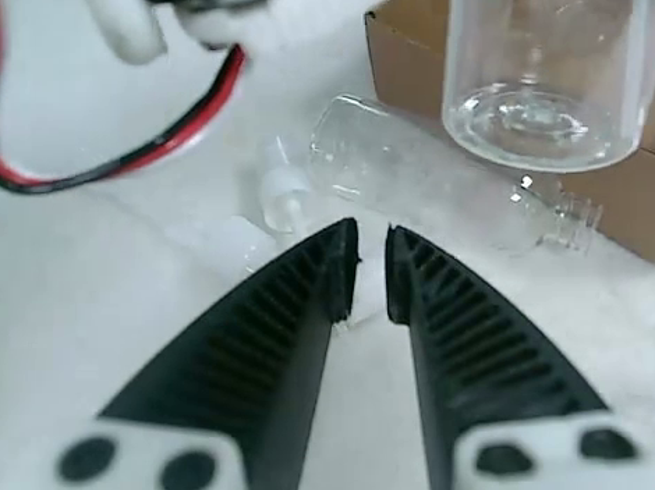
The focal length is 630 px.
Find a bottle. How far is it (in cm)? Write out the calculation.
Position in the image: (374, 156)
Opposite edges: (313, 132), (587, 248)
Apparent span = sqrt((587 - 313)^2 + (248 - 132)^2) = 298 px
Real span ≈ 14.2 cm
Distance = focal length * real span / apparent span = 630 * 14.2 / 298 = 30.0 cm
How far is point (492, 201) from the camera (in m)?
0.277
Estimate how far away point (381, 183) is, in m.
0.291
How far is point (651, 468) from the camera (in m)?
0.074
